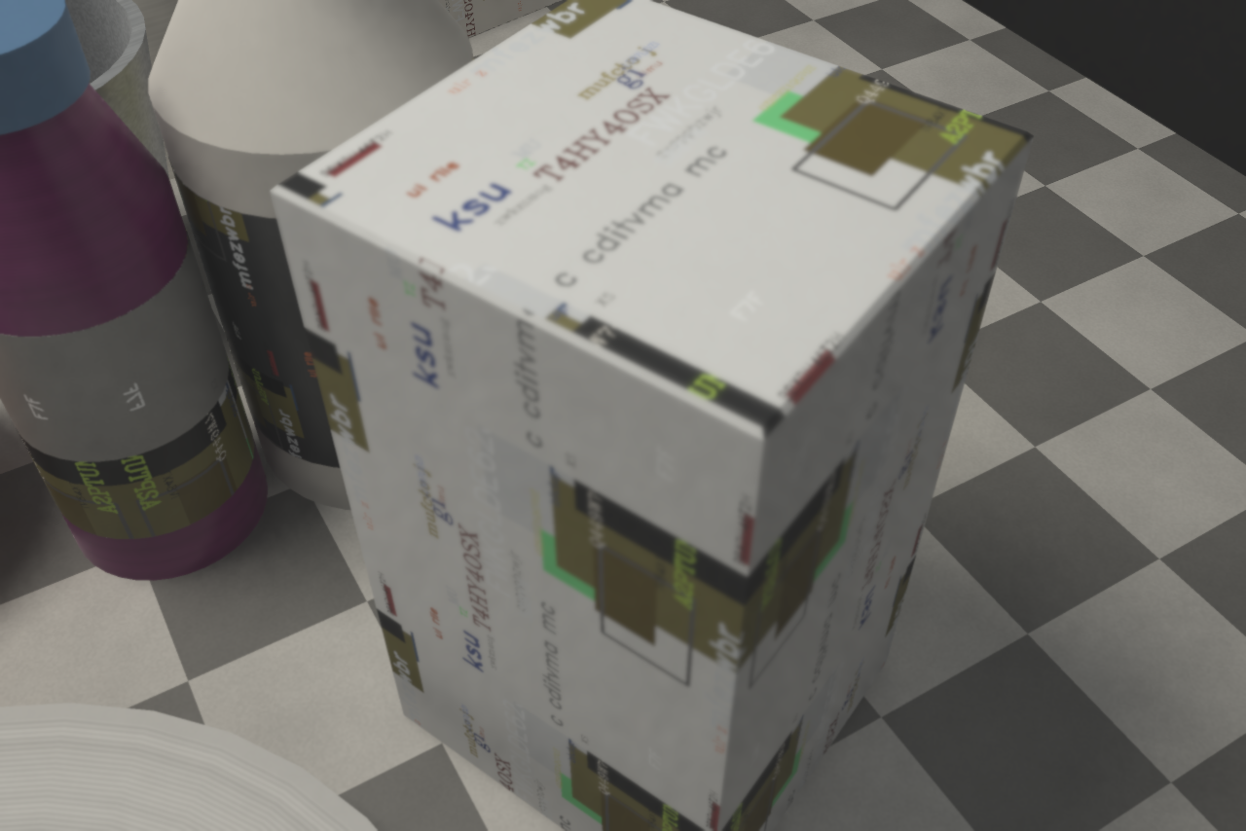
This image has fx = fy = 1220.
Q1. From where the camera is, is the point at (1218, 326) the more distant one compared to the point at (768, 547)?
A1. yes

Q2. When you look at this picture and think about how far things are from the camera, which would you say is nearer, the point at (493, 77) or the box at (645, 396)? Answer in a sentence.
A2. Weighing the point at (493, 77) against the box at (645, 396) for camera distance, the nearer is the box at (645, 396).

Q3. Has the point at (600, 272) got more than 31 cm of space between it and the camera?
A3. no

